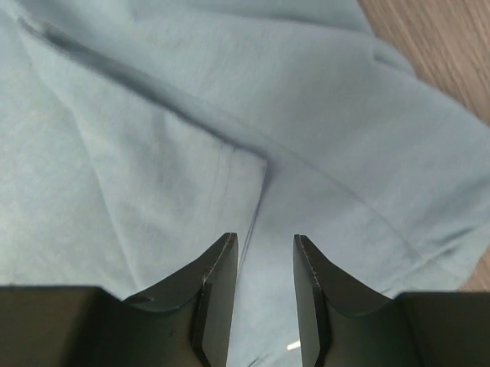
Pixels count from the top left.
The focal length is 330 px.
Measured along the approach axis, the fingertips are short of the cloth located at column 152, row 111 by 5.6 centimeters.
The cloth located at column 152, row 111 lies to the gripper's left.
